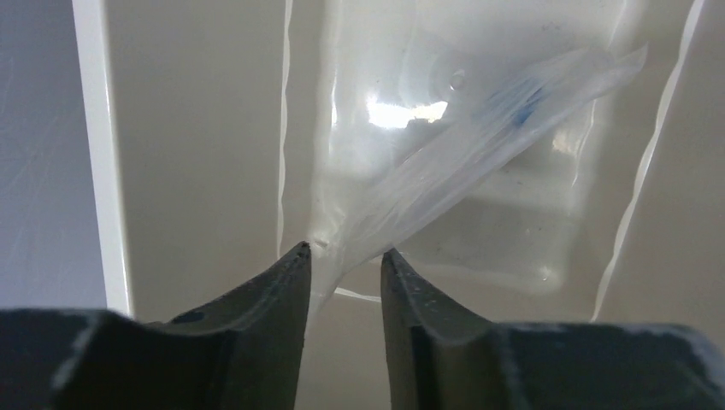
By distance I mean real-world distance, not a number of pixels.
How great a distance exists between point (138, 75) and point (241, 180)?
0.228ft

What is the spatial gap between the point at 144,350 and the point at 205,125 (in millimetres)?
119

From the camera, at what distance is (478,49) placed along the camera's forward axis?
8.21 inches

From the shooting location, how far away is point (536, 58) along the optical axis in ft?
0.667

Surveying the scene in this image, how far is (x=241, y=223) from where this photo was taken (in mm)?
180

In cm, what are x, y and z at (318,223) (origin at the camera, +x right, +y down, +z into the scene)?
(-3.0, 1.1, 26.1)

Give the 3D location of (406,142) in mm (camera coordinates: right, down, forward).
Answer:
(28, -41, 232)

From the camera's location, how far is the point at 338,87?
23.2 centimetres

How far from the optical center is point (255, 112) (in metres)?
0.176

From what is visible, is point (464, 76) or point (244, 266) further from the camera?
point (464, 76)

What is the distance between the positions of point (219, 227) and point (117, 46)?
0.081 m

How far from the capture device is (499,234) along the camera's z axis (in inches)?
9.21

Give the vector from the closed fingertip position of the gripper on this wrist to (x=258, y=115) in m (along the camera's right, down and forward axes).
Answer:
(-0.044, -0.062, 0.030)

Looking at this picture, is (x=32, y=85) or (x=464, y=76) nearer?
(x=32, y=85)

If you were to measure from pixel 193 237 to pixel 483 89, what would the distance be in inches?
6.82

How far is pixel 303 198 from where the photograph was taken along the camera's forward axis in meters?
0.246

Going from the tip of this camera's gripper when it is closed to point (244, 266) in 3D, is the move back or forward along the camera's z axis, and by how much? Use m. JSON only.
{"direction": "forward", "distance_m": 0.041}

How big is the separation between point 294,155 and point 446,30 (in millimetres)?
114

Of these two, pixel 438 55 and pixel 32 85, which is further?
pixel 438 55

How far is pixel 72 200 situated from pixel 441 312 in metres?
0.212

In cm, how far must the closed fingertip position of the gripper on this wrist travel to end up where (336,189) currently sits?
10.7

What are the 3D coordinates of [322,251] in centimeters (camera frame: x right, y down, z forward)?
(-2.7, 3.1, 26.3)

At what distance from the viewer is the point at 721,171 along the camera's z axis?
5.44 inches

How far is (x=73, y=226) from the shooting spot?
20.4 centimetres

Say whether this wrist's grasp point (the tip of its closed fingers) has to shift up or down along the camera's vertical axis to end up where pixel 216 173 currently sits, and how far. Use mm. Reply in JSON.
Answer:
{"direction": "up", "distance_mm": 32}
